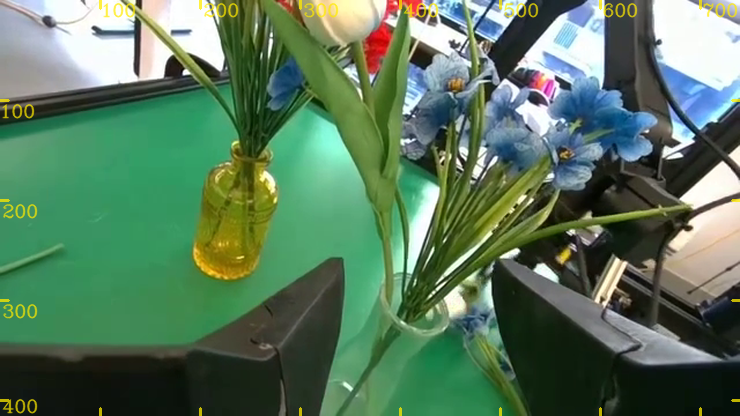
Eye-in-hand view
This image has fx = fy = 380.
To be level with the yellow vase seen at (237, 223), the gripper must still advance 20.4cm.
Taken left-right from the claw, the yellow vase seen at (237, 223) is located 12.9cm left.
